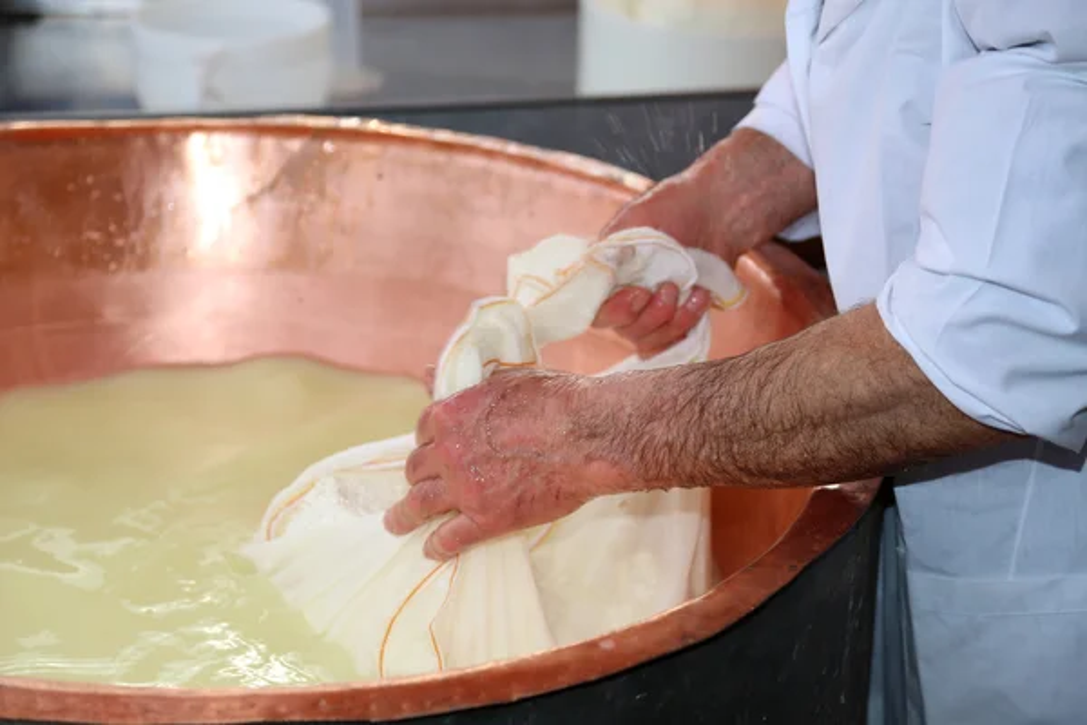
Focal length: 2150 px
**Say the depth of the cheese cloth bundle. Use a full sentence.**
From the lens, the cheese cloth bundle is about 113.4 centimetres away.

**What's the front-to-back distance from point (877, 448) to point (522, 165), relative to the camera? Use a full sentence.**
From the camera, point (522, 165) is more distant than point (877, 448) by 42.1 centimetres.

**What's the depth of point (116, 551) in this frame? Use a full sentence.**
The z-distance from the camera to point (116, 551) is 128.6 centimetres.

**Measure point (522, 165) to the cheese cloth bundle seen at (517, 566), straight line. Use a full sentence.**
The straight-line distance between point (522, 165) and the cheese cloth bundle seen at (517, 566) is 37.3 centimetres.

